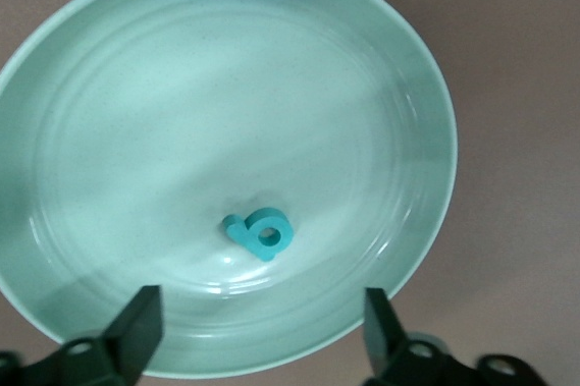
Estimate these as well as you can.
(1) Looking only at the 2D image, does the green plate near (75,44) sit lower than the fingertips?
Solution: no
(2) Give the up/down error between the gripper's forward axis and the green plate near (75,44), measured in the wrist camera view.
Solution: 4.0 inches up
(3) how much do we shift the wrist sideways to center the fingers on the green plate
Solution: 2.5 inches to the left
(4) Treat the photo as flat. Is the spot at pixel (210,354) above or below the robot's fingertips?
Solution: below
